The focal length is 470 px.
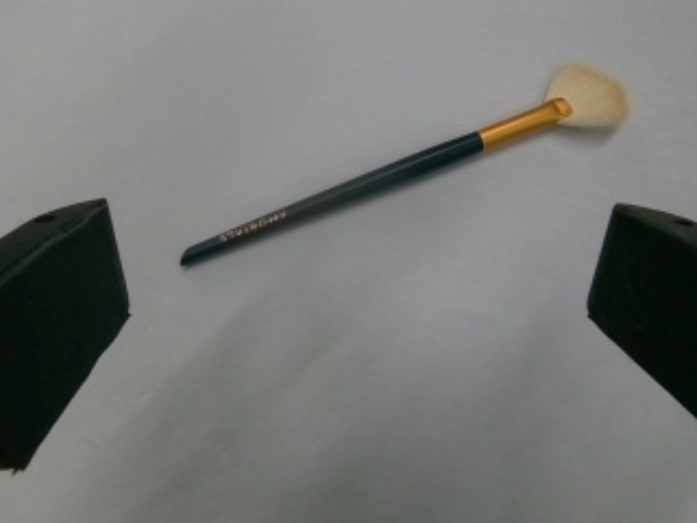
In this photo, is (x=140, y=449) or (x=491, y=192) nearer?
(x=140, y=449)

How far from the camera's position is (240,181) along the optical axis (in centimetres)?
16.2

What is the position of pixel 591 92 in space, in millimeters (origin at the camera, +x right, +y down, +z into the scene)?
(89, -62, 175)

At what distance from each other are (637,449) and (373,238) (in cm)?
10.7

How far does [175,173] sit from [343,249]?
6.4cm

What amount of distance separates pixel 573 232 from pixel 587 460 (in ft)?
0.243

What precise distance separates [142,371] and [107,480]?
3.3cm

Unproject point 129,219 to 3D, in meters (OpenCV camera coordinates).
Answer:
(-0.074, -0.014, 0.157)

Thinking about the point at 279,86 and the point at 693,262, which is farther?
the point at 279,86

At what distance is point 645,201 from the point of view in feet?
0.552

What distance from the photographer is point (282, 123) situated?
0.167 metres

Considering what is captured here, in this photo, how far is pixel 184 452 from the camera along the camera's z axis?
0.470ft

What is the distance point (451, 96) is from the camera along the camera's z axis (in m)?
0.172

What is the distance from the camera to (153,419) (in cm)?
14.5

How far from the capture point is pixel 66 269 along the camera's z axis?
0.235ft

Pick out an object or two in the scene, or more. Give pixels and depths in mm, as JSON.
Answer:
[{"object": "brush", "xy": [382, 181], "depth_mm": 163}]

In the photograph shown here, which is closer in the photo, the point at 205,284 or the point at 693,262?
the point at 693,262

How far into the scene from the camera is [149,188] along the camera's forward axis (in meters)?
0.160
